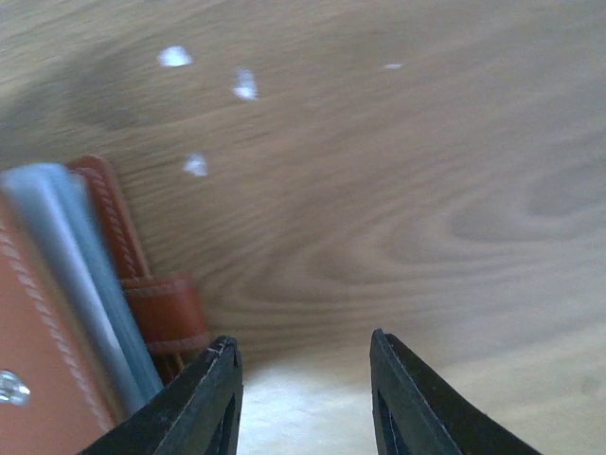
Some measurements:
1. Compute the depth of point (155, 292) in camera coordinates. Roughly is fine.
4 in
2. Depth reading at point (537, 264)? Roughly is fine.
4 in
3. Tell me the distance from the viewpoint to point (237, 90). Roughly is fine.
4 in
